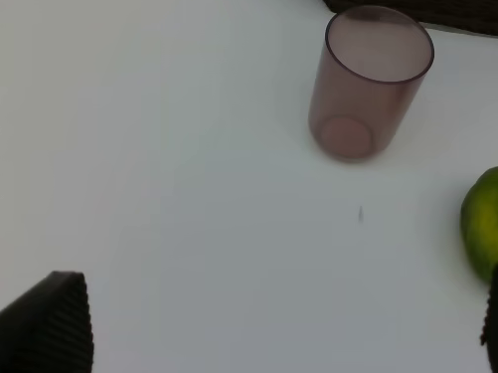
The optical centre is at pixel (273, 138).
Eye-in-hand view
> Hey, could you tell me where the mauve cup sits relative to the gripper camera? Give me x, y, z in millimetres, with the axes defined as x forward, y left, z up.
(405, -70, 56)
